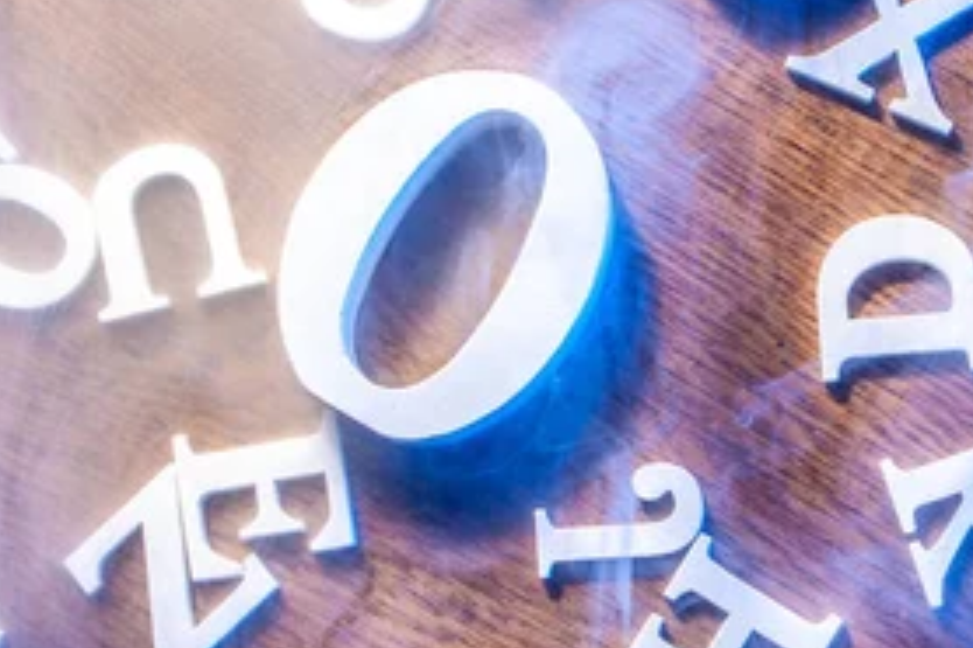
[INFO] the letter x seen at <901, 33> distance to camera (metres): 0.592
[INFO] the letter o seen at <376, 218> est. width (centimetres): 7.2
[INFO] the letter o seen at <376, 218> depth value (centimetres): 57.5
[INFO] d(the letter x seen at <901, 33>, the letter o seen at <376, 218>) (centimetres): 13.6
